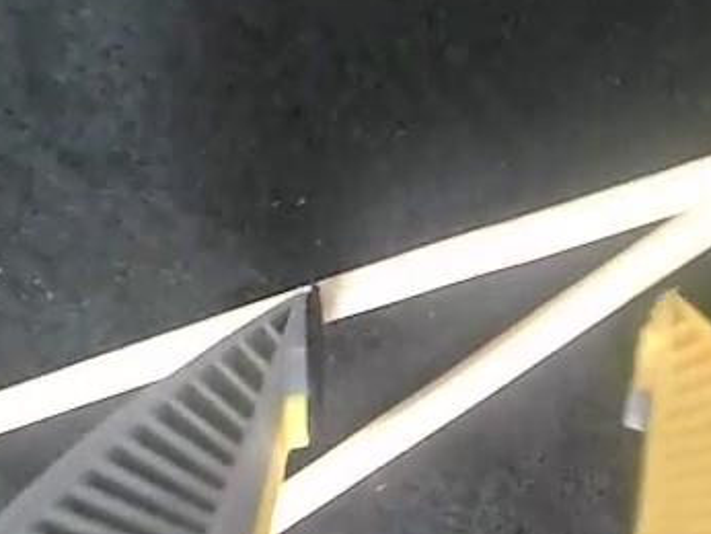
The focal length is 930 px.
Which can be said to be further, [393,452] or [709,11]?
[393,452]

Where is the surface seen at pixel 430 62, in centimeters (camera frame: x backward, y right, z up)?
(-12.0, 1.0, 2.7)

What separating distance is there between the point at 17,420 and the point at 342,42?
7.9 cm

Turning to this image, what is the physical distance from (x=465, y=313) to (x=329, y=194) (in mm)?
26

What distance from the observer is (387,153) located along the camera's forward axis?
4.98 inches

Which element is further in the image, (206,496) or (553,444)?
(553,444)

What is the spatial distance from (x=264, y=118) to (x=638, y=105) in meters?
0.05

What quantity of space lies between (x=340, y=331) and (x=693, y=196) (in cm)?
5.3

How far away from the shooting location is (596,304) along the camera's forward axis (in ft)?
0.43

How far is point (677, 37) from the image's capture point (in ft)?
0.38

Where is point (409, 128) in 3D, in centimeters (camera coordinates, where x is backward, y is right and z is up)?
(-12.5, 0.7, 1.9)

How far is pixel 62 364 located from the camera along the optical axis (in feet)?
0.48

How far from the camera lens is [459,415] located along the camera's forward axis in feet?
0.46

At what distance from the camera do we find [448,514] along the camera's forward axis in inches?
5.80

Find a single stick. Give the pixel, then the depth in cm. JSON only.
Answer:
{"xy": [539, 337], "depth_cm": 13.3}

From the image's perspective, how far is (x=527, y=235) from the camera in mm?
128

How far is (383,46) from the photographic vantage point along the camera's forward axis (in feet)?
0.40

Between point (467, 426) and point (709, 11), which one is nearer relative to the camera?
point (709, 11)
